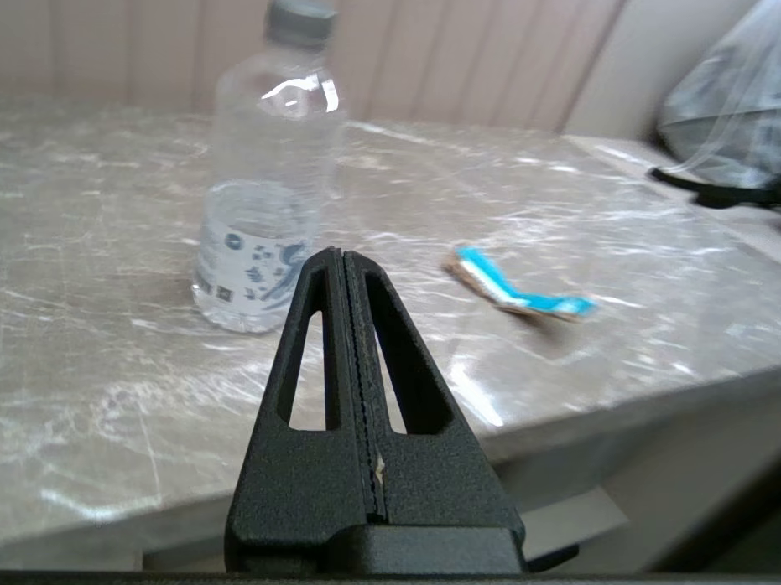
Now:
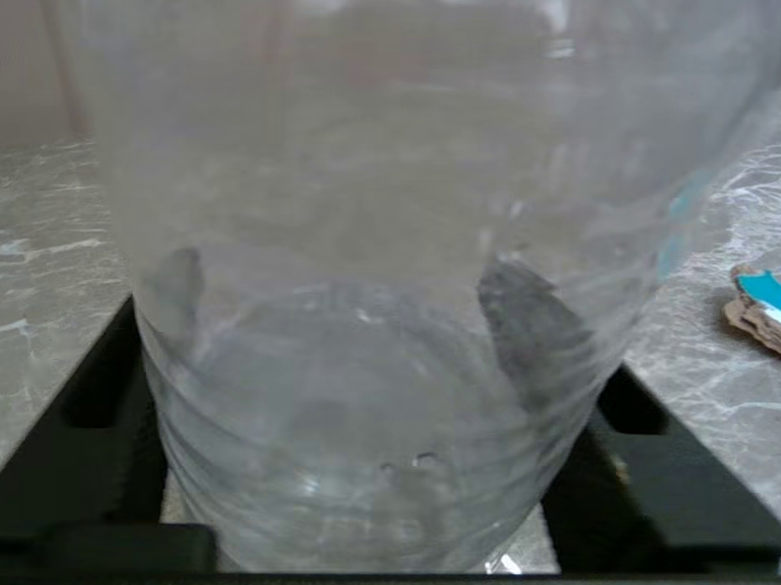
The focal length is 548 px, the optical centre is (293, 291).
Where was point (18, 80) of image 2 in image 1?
[104, 63]
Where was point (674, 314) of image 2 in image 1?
[424, 256]
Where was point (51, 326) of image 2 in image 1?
[112, 197]
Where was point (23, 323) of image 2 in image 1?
[98, 193]
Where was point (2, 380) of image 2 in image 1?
[88, 212]
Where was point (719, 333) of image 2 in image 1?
[439, 267]
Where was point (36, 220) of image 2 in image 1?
[103, 147]
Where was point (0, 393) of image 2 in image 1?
[88, 217]
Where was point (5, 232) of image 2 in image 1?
[86, 149]
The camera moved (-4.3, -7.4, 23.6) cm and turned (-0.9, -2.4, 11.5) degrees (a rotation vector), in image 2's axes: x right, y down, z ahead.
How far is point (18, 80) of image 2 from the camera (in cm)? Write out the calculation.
Same point in image 1: (104, 63)
Lens distortion: small
Without the rotation = (104, 63) rotated by (0.9, 2.4, -11.5) degrees = (86, 96)
Shift in x = 86 - 18 = 68 px
Pixels from centre = 86 - 293 = -207 px
Depth = (focal length * move right - pixels from centre * move ahead) / shift = (548 * (-4.3) - (-207) * 23.6) / 68 = (-2356.4 - (-4885.2)) / 68 = 2528.8 / 68 = 37.2 cm
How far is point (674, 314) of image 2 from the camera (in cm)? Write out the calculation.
Same point in image 1: (424, 256)
Lens distortion: small
Without the rotation = (424, 256) rotated by (0.9, 2.4, -11.5) degrees = (438, 219)
Shift in x = 438 - 674 = -236 px
Pixels from centre = 438 - 293 = 145 px
Depth = (focal length * move right - pixels from centre * move ahead) / shift = (548 * (-4.3) - 145 * 23.6) / (-236) = (-2356.4 - 3422) / (-236) = -5778.4 / (-236) = 24.5 cm
